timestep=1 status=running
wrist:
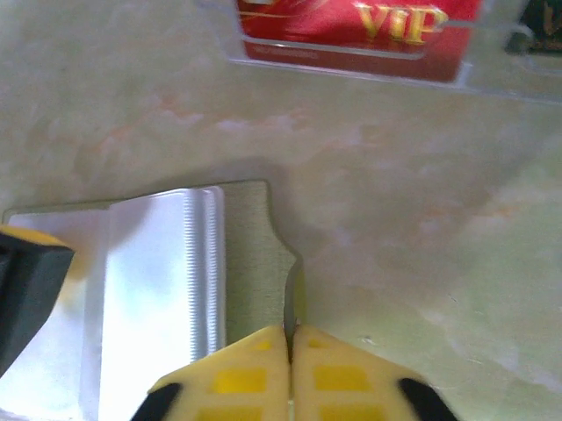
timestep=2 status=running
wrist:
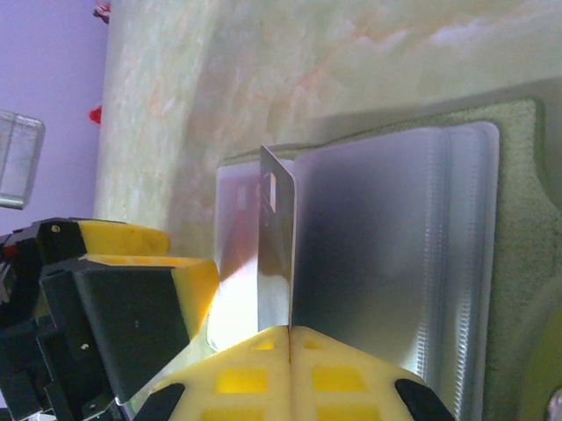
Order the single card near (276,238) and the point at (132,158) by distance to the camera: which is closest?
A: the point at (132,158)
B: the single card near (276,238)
B
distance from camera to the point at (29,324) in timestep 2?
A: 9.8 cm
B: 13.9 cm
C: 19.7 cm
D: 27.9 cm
B
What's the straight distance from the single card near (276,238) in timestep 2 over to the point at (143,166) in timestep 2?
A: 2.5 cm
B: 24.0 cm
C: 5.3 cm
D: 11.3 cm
B
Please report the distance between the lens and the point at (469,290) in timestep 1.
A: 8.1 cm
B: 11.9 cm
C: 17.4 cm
B
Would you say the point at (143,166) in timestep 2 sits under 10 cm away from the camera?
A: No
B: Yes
A
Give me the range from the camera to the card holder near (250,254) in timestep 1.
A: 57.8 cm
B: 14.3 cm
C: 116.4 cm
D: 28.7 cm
B
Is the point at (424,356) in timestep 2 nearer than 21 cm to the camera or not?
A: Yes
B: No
A
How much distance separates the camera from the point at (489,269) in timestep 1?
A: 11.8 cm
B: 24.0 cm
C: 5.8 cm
A
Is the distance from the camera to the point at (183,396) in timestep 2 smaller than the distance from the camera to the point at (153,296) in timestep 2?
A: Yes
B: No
A
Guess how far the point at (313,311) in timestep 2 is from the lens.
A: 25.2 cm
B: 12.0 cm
B
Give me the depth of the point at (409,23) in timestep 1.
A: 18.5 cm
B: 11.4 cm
B
